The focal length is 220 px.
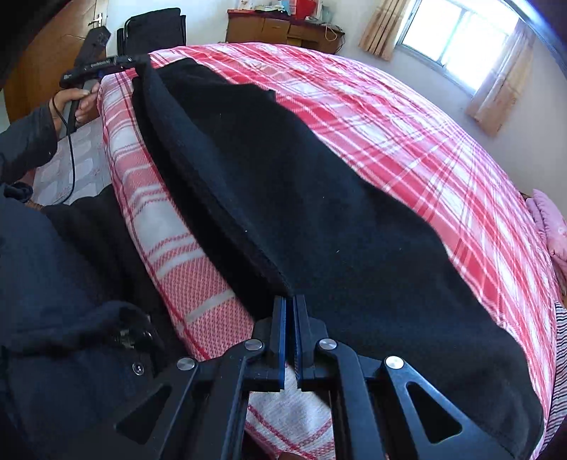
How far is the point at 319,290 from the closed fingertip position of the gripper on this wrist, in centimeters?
2.2

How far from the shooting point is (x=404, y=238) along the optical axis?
0.169 meters

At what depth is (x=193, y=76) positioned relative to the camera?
237 mm

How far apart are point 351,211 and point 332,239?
1.40 inches

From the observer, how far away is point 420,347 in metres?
0.122

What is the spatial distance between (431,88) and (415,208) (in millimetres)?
2243

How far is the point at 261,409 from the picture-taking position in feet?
0.321

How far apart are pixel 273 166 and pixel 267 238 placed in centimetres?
6.9

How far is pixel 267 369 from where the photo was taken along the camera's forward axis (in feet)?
0.224

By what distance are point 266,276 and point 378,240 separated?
96mm

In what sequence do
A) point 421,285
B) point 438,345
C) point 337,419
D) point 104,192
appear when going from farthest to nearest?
point 104,192, point 421,285, point 438,345, point 337,419

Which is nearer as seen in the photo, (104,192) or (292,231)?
(292,231)

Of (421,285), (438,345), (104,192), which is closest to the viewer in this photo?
(438,345)

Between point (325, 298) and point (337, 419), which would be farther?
point (325, 298)

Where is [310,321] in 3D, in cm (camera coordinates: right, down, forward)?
(1.2, 3.5, 9.6)

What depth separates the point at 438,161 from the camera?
1.018ft

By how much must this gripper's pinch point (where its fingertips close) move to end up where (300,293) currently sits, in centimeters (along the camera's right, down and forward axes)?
(0.8, -0.7, 0.1)

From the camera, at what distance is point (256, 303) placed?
0.126 meters

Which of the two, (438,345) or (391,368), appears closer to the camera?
(391,368)

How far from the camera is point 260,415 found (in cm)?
9.6

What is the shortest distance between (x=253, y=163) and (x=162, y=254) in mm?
104

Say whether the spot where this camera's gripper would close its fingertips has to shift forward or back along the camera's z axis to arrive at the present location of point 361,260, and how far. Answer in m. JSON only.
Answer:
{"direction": "forward", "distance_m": 0.021}

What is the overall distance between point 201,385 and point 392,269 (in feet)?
0.482

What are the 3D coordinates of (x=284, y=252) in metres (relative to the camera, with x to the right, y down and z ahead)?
(0.000, 0.005, 0.141)

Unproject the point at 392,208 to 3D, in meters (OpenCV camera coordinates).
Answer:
(0.102, -0.034, 0.187)

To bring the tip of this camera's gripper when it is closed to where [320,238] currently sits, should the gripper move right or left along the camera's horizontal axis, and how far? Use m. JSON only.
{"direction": "right", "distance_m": 0.023}

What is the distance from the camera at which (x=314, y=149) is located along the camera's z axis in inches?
7.66
